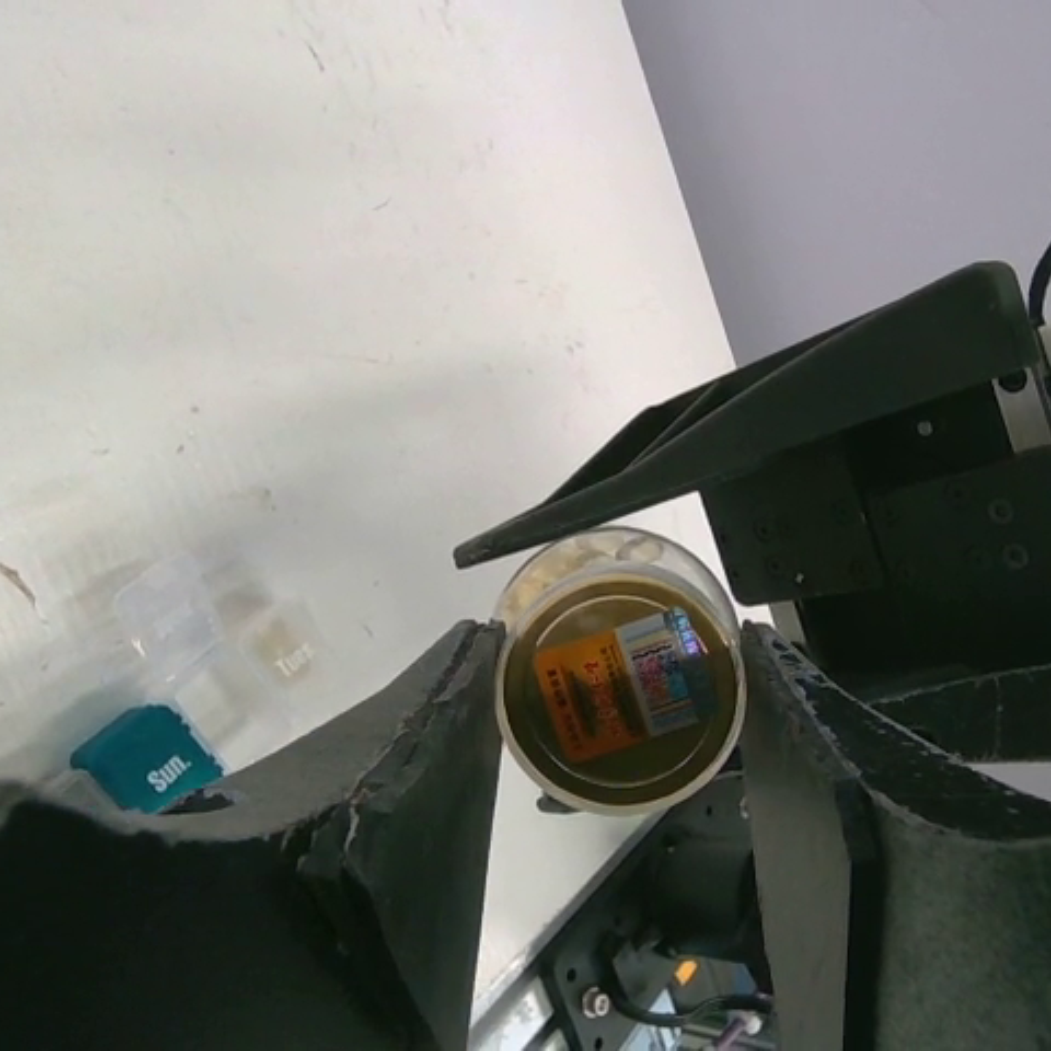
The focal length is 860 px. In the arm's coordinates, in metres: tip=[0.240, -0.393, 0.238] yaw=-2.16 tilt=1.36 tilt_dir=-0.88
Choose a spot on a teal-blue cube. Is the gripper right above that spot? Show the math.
Teal-blue cube: pixel (147, 760)
Where the gripper would land: (623, 638)
Error right in the image ≈ 0.008 m (measured parallel to the ground, though from here the point appears left of the landing spot)
Error up in the image ≈ -0.013 m
Image right, in the arm's axes = (cos(yaw), sin(yaw)) = (cos(-2.16), sin(-2.16)) = (-0.556, -0.831)
Image up, in the arm's axes = (-sin(yaw), cos(yaw)) = (0.831, -0.556)
Move = error right × image right + error up × image up = 0.008 × (-0.556, -0.831) + (-0.013) × (0.831, -0.556) = (-0.015, 0.001) m
Goal = tip + move = (0.240, -0.393) + (-0.015, 0.001) = (0.225, -0.392) m
Length of the move = √((-0.015)² + 0.001²) = 0.015 m
Lined up (within 0.02 m)? 0.015 < 0.02, so yes
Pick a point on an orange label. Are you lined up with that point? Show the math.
Orange label: pixel (585, 684)
Where the gripper would land: (623, 638)
Error right in the image ≈ -0.013 m
Error up in the image ≈ -0.010 m
Image right, in the arm's axes = (cos(yaw), sin(yaw)) = (cos(-2.16), sin(-2.16)) = (-0.556, -0.831)
Image up, in the arm's axes = (-sin(yaw), cos(yaw)) = (0.831, -0.556)
Move = error right × image right + error up × image up = -0.013 × (-0.556, -0.831) + (-0.010) × (0.831, -0.556) = (-0.001, 0.016) m
Goal = tip + move = (0.240, -0.393) + (-0.001, 0.016) = (0.239, -0.377) m
Length of the move = √((-0.001)² + 0.016²) = 0.016 m
Lined up (within 0.02 m)? 0.016 < 0.02, so yes
